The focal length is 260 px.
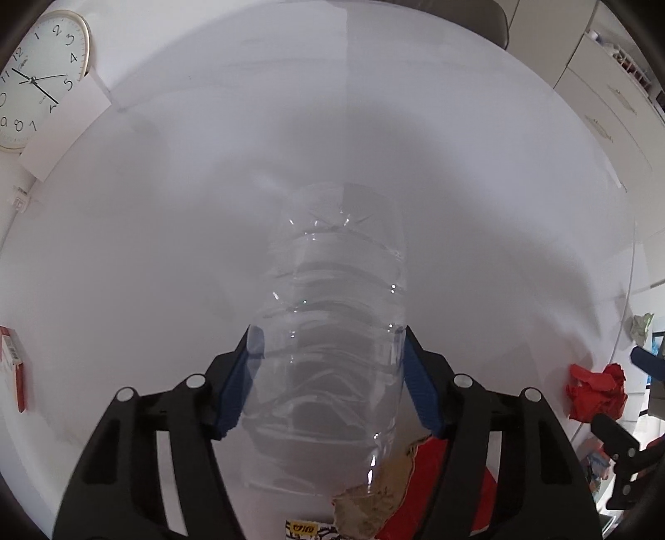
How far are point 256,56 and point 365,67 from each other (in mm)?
135

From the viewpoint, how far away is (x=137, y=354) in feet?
0.425

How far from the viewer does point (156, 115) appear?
199 mm

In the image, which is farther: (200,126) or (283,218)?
(200,126)

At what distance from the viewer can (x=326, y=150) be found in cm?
16.6

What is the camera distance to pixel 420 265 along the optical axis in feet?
0.462

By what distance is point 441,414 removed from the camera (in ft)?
0.217

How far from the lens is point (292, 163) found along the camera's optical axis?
164 millimetres

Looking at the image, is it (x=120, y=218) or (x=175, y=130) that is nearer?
(x=120, y=218)

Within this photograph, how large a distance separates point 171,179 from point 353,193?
0.143 meters

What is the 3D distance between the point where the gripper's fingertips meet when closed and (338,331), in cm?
2.3

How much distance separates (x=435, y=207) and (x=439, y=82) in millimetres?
170

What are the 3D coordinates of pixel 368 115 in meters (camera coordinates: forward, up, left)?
(0.177, 0.124, -0.032)

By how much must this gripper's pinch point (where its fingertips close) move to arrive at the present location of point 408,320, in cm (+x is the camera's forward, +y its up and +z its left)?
(0.2, 0.8, -4.3)

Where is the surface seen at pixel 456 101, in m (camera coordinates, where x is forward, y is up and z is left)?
(0.186, 0.164, -0.125)

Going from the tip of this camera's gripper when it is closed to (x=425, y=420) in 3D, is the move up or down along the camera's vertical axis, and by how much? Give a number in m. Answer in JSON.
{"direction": "down", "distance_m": 0.018}

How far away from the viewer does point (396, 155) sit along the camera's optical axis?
164 millimetres

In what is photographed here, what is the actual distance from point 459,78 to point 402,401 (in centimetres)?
31.7

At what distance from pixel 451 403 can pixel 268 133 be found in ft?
0.664

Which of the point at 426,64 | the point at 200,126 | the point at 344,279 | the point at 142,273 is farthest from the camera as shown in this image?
the point at 426,64

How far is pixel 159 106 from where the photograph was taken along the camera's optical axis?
0.670 feet

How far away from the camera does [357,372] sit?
100 mm

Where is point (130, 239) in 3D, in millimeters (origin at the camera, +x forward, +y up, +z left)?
(154, 24, 153)

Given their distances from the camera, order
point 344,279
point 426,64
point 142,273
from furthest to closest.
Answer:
point 426,64
point 142,273
point 344,279

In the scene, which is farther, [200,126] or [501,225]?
[200,126]

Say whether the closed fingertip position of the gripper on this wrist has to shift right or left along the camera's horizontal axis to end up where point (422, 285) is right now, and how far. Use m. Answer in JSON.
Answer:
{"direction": "right", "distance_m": 0.053}

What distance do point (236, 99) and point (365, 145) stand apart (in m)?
0.137
